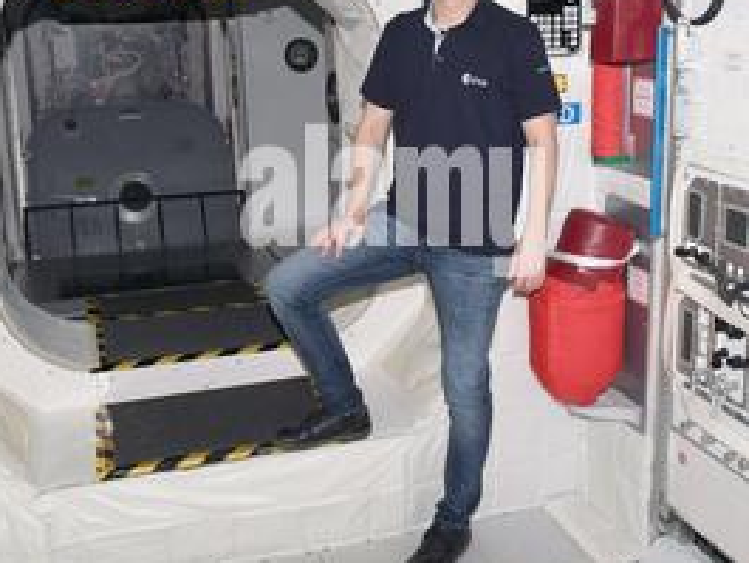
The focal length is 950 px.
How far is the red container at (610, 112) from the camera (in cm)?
358.0
